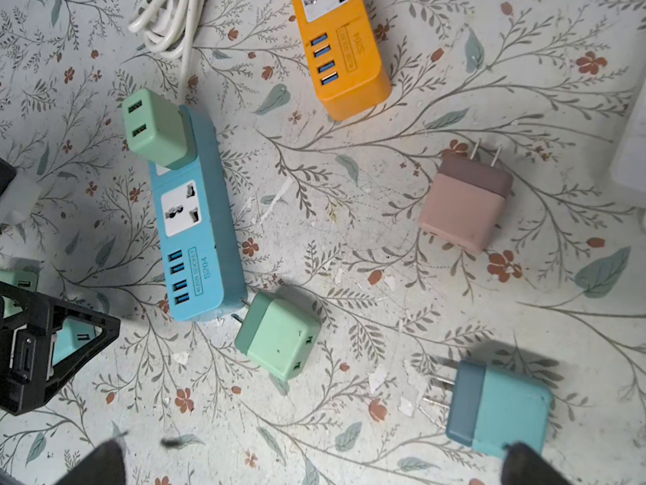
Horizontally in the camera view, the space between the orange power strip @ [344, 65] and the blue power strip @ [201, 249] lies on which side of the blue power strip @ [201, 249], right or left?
right
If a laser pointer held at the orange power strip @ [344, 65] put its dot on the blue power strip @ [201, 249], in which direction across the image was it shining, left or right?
left
